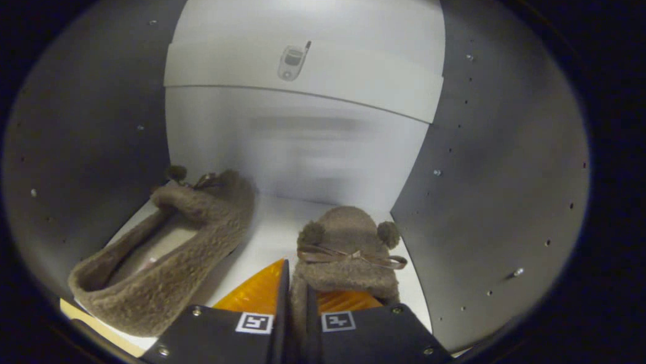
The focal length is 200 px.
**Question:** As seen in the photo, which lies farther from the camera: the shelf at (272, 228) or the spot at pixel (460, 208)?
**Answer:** The shelf at (272, 228)

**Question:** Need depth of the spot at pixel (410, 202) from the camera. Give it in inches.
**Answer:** Around 9.5 inches

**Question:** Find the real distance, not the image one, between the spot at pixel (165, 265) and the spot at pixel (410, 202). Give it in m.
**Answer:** Around 0.259 metres

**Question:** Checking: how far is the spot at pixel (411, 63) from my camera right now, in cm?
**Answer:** Around 17.7 centimetres

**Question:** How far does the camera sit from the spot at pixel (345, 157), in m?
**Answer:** Around 0.241 metres

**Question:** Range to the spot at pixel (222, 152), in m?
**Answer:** Around 0.230 metres

